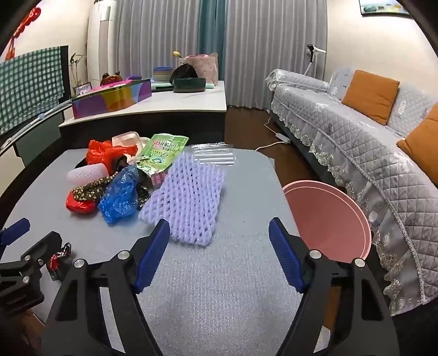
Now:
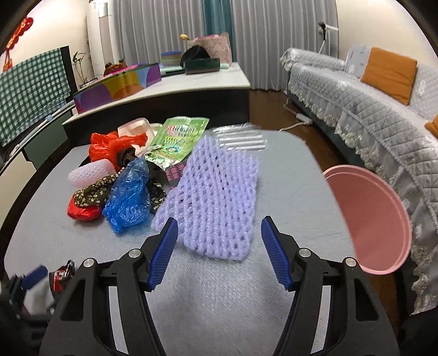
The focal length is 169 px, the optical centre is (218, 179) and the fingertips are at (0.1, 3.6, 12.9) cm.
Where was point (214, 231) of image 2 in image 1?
[185, 222]
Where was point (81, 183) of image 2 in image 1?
[80, 182]
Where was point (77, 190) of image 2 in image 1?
[76, 186]
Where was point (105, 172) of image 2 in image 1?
[101, 174]
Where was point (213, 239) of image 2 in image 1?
[184, 228]
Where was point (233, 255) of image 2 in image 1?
[198, 241]
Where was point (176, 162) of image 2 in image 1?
[160, 171]
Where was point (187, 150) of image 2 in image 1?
[169, 162]
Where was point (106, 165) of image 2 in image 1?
[101, 168]
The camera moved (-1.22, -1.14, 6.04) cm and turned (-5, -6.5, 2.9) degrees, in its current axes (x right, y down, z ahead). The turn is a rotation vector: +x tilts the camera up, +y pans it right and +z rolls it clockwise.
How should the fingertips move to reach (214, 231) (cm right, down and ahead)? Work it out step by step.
Same point in image 1: (185, 222)
Lens distortion: small
Without the rotation = (185, 222) rotated by (5, 6.5, -2.9) degrees = (207, 207)
Disparity in y = 207 - 231 = -24 px
Pixels from centre = 207 - 179 = 28 px
Depth = (focal length × move down - pixels from centre × move ahead) / disparity = (169 × (-1.14) - 28 × 6.04) / (-24) = (-192.66 - 169.12) / (-24) = -361.78 / (-24) = 15.1 cm
Right of the camera ≈ -0.4 cm
Down from the camera ≈ 4.8 cm
Offset = (right, down, depth) - fingertips = (-0.4, 4.8, 15.1) - (0.1, 3.6, 12.9) = (-0.5, 1.2, 2.2) cm
Between the fingers? no
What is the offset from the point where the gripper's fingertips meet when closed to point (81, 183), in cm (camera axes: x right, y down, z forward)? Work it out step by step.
Same point in image 1: (80, 182)
Lens distortion: too large to triangulate
Depth ≈ 20.5 cm
Right of the camera ≈ -22.2 cm
Down from the camera ≈ 0.6 cm
Offset = (right, down, depth) - fingertips = (-22.2, 0.6, 20.5) - (0.1, 3.6, 12.9) = (-22.3, -3.0, 7.6) cm
Between the fingers? no
